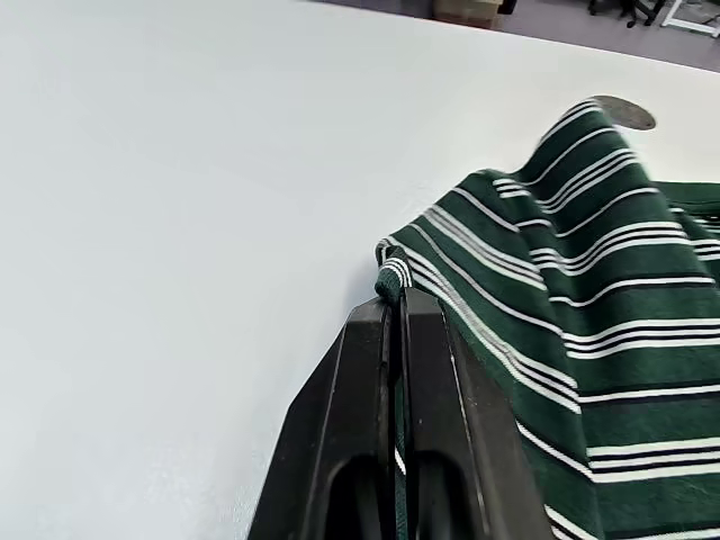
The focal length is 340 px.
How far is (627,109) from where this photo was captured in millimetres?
281

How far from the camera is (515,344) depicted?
0.129 m

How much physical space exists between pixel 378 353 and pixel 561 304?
10.9cm

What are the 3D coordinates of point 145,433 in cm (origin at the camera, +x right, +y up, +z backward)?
(-7.8, -5.0, -11.7)

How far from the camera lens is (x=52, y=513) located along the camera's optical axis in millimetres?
104

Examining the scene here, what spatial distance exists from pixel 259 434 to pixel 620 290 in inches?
6.02

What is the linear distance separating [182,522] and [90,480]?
0.113 feet

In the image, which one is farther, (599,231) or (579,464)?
(599,231)

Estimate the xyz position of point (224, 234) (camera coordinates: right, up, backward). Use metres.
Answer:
(-0.075, 0.027, -0.173)

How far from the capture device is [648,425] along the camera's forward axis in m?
0.113

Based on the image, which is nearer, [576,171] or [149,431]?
[149,431]

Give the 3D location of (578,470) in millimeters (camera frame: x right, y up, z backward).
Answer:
(65, -58, -108)

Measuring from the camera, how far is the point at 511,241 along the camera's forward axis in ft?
0.516

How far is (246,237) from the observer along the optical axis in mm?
174

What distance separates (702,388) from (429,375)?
0.385ft

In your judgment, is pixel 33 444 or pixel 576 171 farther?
pixel 576 171

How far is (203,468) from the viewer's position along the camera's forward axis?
0.371 feet

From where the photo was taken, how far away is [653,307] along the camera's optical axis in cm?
13.0

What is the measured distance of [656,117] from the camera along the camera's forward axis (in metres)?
0.280

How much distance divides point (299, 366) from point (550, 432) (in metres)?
0.093

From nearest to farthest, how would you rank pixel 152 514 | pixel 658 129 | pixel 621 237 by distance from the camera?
pixel 152 514
pixel 621 237
pixel 658 129

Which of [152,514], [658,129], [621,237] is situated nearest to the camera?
[152,514]

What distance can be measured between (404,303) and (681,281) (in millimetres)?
125
